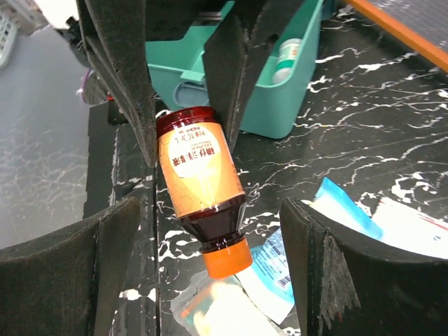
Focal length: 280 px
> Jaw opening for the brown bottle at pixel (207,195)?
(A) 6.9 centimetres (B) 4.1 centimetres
B
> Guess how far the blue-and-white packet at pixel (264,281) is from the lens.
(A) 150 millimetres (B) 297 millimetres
B
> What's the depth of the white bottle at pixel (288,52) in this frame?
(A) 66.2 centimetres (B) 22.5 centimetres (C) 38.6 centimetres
C
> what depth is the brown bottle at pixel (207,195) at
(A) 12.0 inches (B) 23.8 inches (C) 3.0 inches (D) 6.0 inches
D
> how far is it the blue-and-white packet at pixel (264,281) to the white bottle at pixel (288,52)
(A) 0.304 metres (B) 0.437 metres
A
